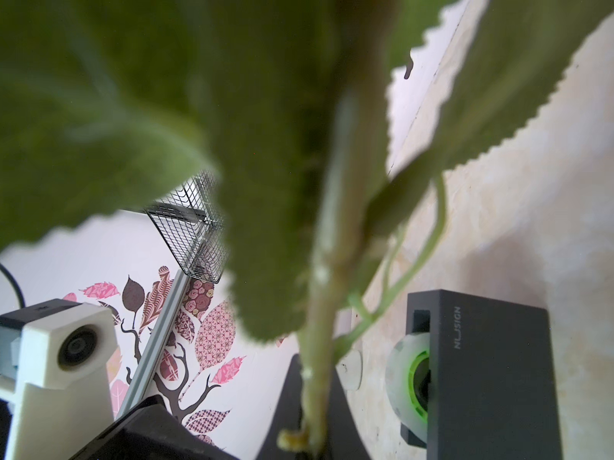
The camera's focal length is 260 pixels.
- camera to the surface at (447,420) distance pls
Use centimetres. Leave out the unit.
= 12.5
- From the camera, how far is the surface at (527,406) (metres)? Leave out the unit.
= 0.126
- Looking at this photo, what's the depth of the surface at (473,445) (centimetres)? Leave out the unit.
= 12.2
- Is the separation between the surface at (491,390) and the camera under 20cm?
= Yes
